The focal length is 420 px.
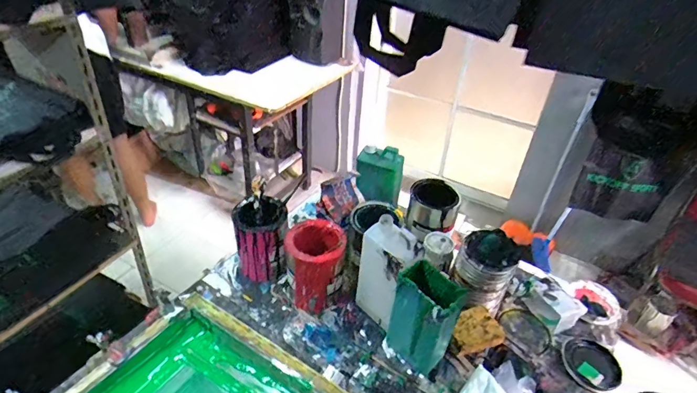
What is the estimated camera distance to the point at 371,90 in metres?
2.27

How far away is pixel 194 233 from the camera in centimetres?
232.8

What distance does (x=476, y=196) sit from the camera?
8.321ft

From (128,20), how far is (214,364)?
187.8 cm

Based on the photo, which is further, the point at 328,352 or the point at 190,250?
the point at 190,250

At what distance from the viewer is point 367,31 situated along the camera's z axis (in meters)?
0.74

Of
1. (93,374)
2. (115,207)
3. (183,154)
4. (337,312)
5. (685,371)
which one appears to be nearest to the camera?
(93,374)

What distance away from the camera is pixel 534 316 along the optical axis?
0.83 meters

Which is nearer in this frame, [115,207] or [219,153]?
[115,207]

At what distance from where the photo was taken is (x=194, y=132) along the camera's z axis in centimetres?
216.1

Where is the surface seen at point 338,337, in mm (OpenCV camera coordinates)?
(-18, 260, 769)

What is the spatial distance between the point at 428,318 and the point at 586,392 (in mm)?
319

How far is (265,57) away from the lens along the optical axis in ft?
6.91

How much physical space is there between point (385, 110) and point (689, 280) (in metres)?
1.61

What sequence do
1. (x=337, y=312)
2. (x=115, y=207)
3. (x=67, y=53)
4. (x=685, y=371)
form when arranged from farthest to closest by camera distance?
(x=685, y=371), (x=115, y=207), (x=67, y=53), (x=337, y=312)

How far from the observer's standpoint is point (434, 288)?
678 mm

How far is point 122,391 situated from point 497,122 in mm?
1890

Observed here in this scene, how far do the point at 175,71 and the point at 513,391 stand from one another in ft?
6.21

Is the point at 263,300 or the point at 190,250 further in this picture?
the point at 190,250

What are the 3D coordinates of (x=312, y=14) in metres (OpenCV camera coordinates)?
(-0.171, -0.849, 1.948)

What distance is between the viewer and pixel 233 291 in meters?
0.86

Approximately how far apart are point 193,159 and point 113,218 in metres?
0.79

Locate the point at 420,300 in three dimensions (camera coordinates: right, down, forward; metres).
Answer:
(0.121, 0.175, 0.701)
